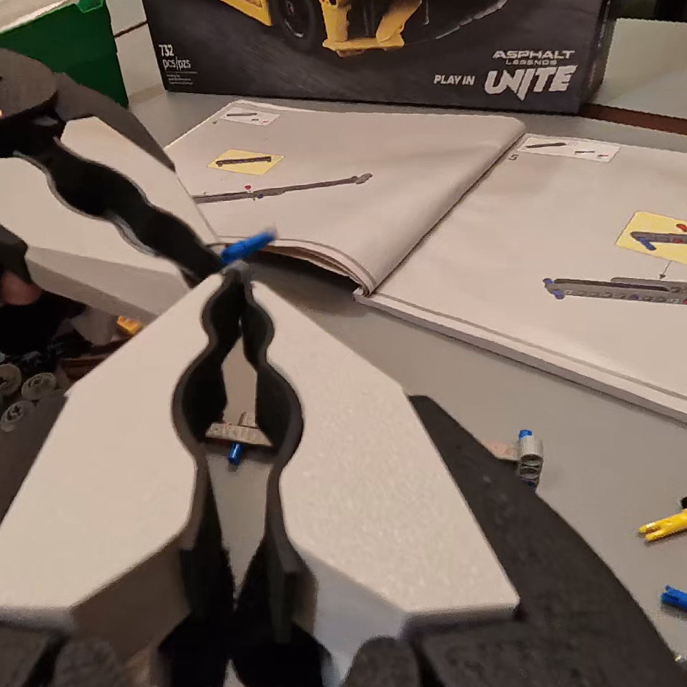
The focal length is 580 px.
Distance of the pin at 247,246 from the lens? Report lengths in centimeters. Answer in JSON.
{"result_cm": 17.9}

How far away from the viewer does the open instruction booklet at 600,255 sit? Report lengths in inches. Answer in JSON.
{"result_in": 12.3}

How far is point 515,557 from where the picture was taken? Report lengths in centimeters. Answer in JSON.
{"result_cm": 7.4}

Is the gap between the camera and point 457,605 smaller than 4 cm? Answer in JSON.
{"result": false}

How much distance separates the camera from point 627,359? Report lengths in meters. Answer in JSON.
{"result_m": 0.263}

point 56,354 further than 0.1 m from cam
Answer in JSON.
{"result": true}

